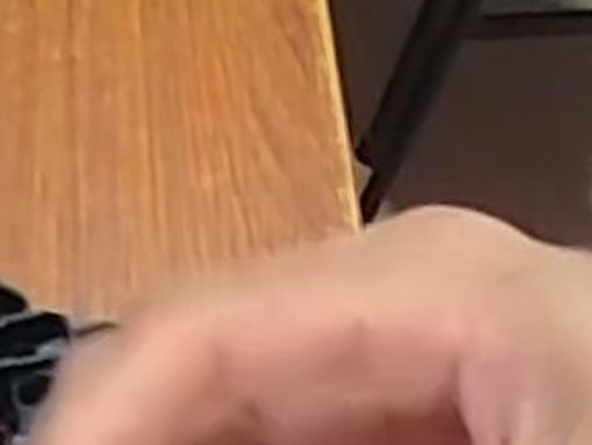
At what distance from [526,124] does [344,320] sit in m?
1.096

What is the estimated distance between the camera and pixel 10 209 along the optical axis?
0.995ft

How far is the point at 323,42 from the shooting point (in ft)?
1.154

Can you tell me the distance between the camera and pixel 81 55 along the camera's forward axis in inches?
13.44

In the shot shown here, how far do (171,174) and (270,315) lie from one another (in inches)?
5.83

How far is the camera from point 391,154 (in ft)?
3.420

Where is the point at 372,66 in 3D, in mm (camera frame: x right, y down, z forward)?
(79, -161, 1396)

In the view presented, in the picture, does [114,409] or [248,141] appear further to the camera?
[248,141]

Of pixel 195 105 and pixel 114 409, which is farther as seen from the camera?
pixel 195 105

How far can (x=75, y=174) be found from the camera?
31.2 cm

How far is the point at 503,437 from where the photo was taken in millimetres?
177

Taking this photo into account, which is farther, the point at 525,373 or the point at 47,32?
the point at 47,32

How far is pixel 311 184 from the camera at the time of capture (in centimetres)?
31.4

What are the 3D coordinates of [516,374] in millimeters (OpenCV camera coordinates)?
(29, 20, 174)

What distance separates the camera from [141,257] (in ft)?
0.968

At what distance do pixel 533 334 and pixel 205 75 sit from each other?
182 mm

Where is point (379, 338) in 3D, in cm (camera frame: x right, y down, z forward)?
(1.1, 1.5, 17.2)

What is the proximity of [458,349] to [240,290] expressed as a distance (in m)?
0.030

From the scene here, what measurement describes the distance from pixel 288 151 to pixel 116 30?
63 mm

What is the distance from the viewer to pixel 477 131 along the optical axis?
1229mm
